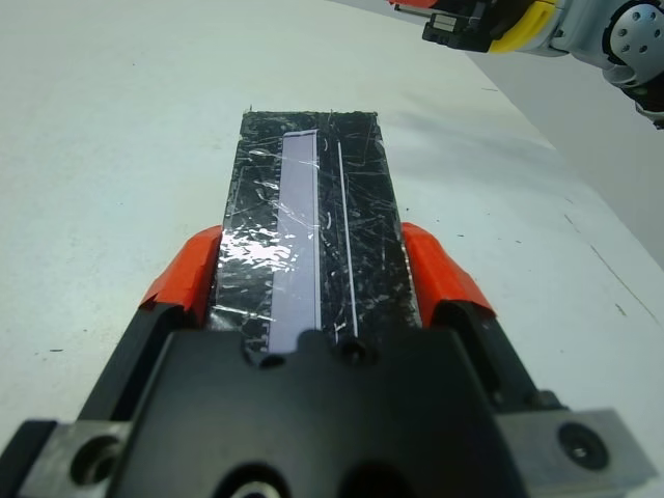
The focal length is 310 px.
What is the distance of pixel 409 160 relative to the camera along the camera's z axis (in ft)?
0.696

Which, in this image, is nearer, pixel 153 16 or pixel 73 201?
pixel 73 201

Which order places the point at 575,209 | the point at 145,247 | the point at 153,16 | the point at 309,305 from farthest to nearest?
the point at 153,16, the point at 575,209, the point at 145,247, the point at 309,305

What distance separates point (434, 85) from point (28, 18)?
0.380 meters

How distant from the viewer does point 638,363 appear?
13.3 centimetres

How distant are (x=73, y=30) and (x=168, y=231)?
25.1 cm

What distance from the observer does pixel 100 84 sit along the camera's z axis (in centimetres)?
19.5

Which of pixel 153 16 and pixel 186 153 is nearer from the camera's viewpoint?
pixel 186 153

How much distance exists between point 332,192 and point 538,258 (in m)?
0.128

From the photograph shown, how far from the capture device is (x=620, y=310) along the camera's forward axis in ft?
0.504

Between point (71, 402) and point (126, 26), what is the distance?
1.075 ft

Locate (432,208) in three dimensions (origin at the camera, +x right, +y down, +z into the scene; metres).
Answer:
(0.068, -0.031, 0.179)

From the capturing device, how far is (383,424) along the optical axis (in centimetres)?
4.6

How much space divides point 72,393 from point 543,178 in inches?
11.87

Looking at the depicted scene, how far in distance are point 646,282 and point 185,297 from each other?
245mm

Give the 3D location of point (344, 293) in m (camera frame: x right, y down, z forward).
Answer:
(0.009, 0.009, 0.094)

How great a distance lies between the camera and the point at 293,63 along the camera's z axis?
0.291m

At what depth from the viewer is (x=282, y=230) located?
106 mm

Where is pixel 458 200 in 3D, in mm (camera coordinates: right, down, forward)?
(88, -37, 190)

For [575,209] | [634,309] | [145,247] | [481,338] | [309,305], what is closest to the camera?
[481,338]

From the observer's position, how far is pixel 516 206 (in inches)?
7.85

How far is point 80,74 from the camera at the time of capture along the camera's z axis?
0.199 meters

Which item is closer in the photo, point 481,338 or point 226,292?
point 481,338
